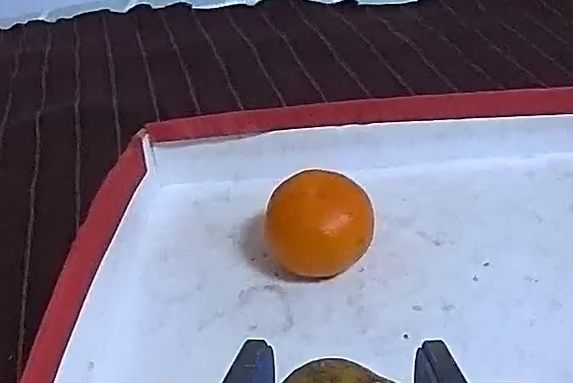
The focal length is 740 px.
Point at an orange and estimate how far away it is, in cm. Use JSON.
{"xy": [320, 213], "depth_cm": 28.0}
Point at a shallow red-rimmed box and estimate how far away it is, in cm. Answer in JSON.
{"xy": [517, 248], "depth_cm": 29.9}
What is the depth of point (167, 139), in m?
0.341
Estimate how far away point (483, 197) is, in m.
0.332
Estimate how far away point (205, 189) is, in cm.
34.9
